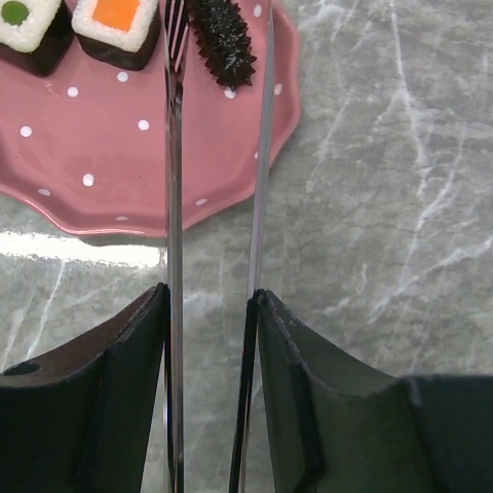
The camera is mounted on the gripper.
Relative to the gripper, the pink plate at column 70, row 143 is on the left.
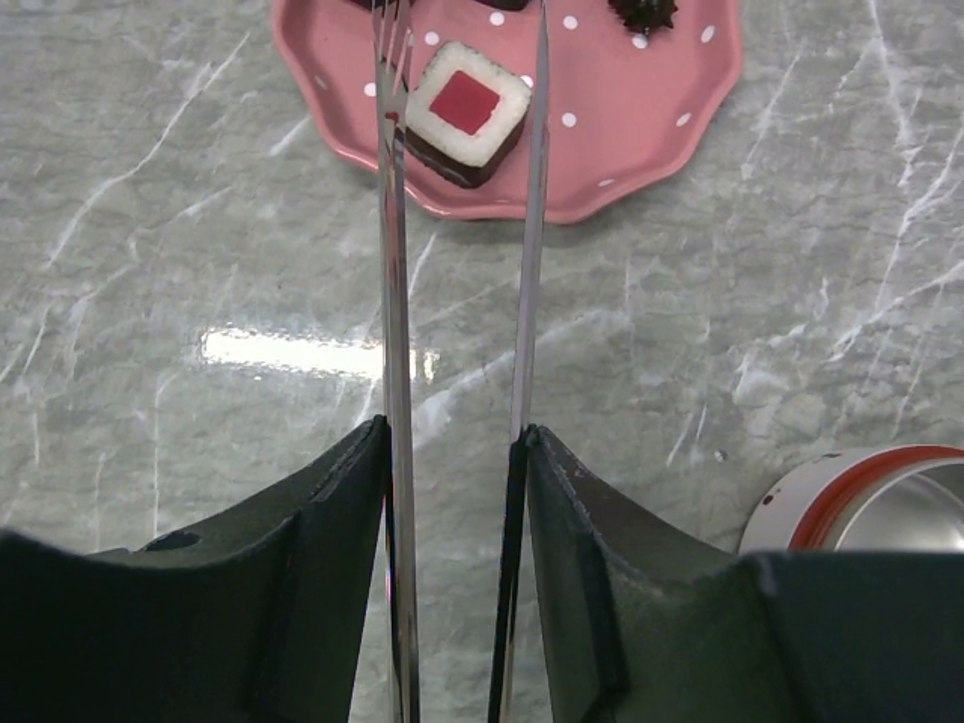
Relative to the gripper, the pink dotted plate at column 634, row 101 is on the right.
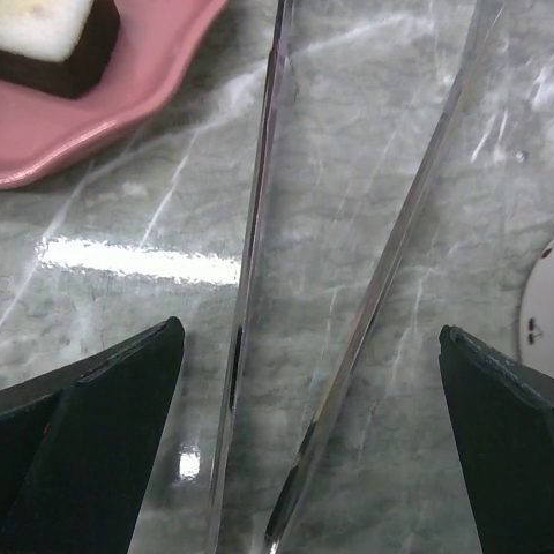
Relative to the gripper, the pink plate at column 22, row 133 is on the left.
